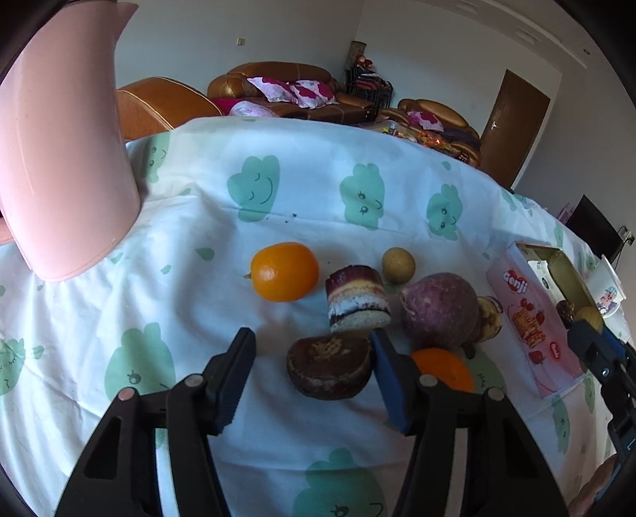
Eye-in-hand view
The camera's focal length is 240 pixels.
Right or left? Which way must the purple round fruit at (441, 310) be moved for it to appear horizontally centred in the photo? -> left
For the brown round pastry to end up at the purple round fruit at (441, 310), does it shift right or left? -> right
If a person carried the purple round fruit at (441, 310) to the small tan fruit at (398, 265), would they be moving it farther from the camera or closer to the camera? -> farther
To end up at the small tan fruit at (398, 265), does the brown round pastry have to move farther from the camera or closer to it? -> farther
The location of the brown round pastry at (330, 368): how do I move the layered cake slice at (358, 298) there, using the camera's left/right, up/down and forward/back? -> 1.6 centimetres to the left, then 2.7 centimetres down, then 2.4 centimetres back
Does the brown round pastry need to move down or up in the image so that it reaches the small tan fruit at (398, 265)? -> up
Is the layered cake slice too wide for the robot's fingers, which open to 1 centimetre? -> yes
